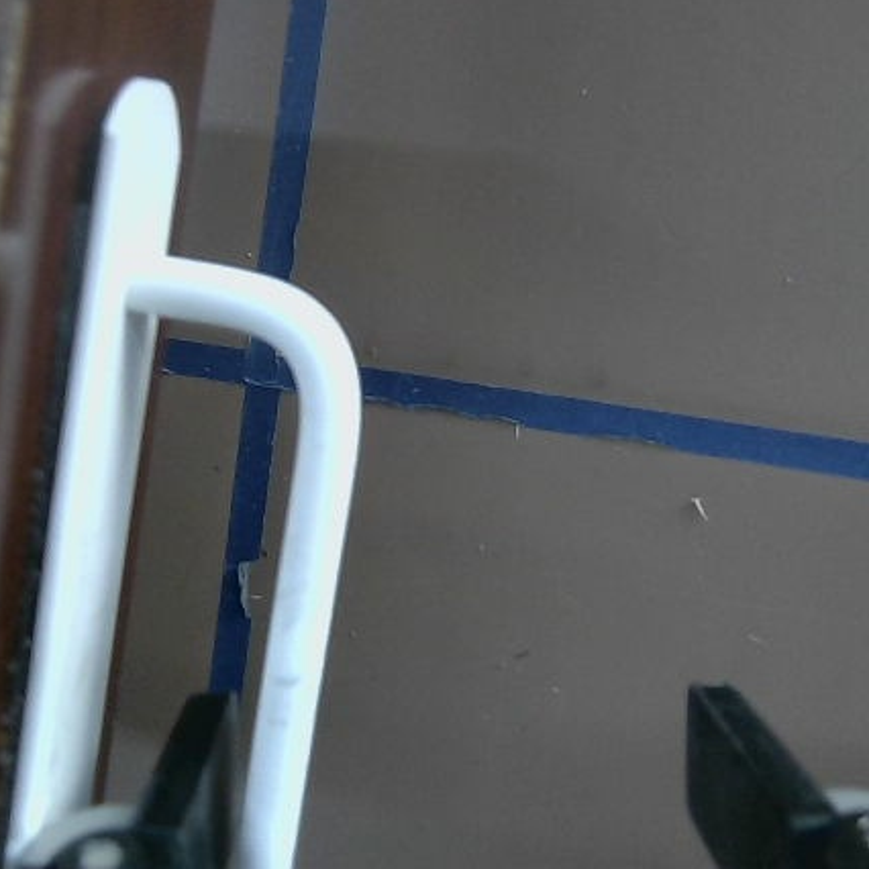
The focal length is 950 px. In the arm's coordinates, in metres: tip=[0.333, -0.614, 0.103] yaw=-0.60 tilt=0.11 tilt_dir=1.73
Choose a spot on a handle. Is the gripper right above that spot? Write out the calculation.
Handle: pixel (139, 286)
Spot straight below the gripper: (460, 577)
Gap right in the picture: about -0.036 m
Gap up in the picture: about 0.071 m
Picture right, in the arm's axes = (cos(yaw), sin(yaw)) = (cos(-0.60), sin(-0.60)) = (0.825, -0.565)
Picture up, in the arm's axes = (-sin(yaw), cos(yaw)) = (0.565, 0.825)
Move = gap right * picture right + gap up * picture up = -0.036 * (0.825, -0.565) + 0.071 * (0.565, 0.825) = (0.010, 0.079) m
Target = tip + move = (0.333, -0.614) + (0.010, 0.079) = (0.343, -0.535) m
Distance to move = sqrt(0.010^2 + 0.079^2) = 0.080 m
Lined up (within 0.02 m)? 0.080 >= 0.02, so no
